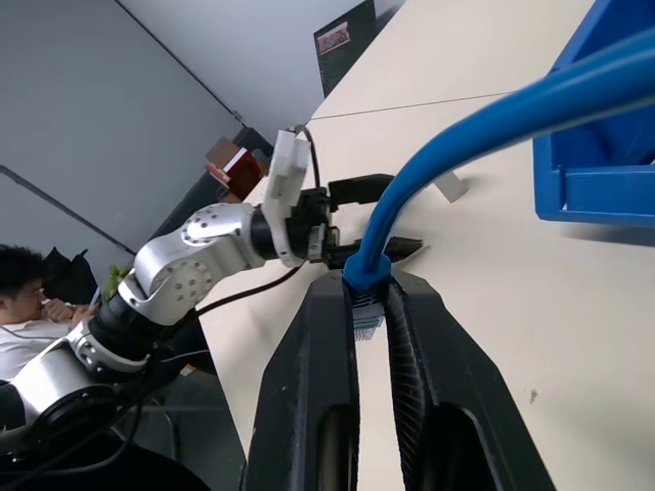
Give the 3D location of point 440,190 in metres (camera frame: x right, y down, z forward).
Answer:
(0.092, -0.042, 0.314)

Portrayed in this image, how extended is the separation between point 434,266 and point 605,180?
0.137 meters

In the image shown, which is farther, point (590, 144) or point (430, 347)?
point (590, 144)

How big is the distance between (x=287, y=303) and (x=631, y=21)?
0.339 meters

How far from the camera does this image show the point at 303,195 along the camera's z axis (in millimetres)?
329

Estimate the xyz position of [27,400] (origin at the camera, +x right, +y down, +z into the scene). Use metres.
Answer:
(-0.223, 0.118, 0.302)

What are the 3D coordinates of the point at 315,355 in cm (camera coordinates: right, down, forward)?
(-0.1, 1.8, 6.5)

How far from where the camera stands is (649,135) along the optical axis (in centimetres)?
21.7

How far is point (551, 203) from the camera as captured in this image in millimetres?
203

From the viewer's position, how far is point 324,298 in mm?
80

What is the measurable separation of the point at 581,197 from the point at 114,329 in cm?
32.8

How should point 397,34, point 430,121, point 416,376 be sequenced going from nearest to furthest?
point 416,376, point 430,121, point 397,34

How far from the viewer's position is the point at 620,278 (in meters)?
0.201

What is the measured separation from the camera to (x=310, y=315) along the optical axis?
74mm

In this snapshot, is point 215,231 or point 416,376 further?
point 215,231

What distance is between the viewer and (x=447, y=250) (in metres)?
0.299

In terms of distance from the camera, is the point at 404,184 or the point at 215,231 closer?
the point at 404,184

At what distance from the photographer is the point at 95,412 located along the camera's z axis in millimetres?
313

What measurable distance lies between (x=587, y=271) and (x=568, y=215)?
0.133 feet

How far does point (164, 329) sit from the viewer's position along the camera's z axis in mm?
337

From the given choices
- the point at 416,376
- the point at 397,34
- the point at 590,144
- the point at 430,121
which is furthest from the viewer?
the point at 397,34

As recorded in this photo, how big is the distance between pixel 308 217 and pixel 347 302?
0.800 ft

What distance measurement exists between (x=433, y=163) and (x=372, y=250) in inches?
1.04
